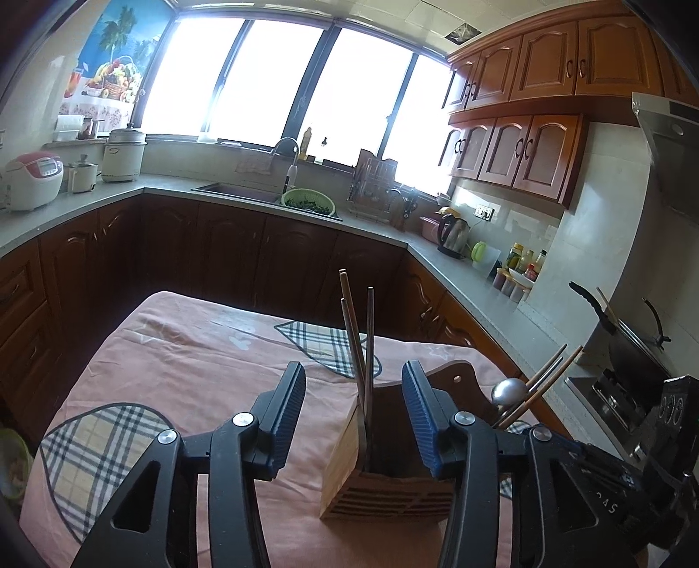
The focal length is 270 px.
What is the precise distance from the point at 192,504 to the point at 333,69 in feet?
6.812

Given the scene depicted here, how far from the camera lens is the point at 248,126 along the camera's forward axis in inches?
59.23

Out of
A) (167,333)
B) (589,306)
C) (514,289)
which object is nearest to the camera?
(167,333)

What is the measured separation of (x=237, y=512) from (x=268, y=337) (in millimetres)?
396

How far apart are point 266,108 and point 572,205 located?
181.7cm

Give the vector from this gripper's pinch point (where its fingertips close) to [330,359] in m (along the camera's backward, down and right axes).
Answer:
(-0.295, 0.063, -0.029)

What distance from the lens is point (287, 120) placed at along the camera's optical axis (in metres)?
1.536

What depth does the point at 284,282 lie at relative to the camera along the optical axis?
1480mm

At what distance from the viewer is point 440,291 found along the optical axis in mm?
1115

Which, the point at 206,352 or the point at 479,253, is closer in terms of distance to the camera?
the point at 206,352

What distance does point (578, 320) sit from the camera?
0.771 metres

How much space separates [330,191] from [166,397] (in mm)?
1761

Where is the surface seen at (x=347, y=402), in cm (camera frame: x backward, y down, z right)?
(-35.3, 13.9, -0.3)

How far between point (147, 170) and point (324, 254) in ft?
4.817

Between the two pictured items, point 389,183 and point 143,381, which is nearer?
point 143,381

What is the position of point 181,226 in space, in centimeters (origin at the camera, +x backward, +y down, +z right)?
(-123.8, -36.3, -87.8)

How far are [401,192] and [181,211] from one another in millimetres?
1434

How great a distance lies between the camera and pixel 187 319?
390 mm

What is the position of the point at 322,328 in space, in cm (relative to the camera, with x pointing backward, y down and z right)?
(-49.5, 5.7, -4.9)

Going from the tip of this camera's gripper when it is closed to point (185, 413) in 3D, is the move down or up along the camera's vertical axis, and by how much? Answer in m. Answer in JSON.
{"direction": "down", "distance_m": 0.092}

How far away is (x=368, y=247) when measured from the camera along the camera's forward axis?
1462mm

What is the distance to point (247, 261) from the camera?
1.390m

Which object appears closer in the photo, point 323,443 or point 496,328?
point 323,443

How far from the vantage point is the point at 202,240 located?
1.293 meters

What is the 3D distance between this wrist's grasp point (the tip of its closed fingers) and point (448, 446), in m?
0.069

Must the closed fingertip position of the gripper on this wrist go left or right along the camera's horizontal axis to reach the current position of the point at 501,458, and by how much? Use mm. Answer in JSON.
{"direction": "right", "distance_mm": 42}

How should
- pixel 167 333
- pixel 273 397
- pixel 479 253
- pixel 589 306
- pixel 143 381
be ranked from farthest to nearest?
1. pixel 479 253
2. pixel 589 306
3. pixel 167 333
4. pixel 143 381
5. pixel 273 397
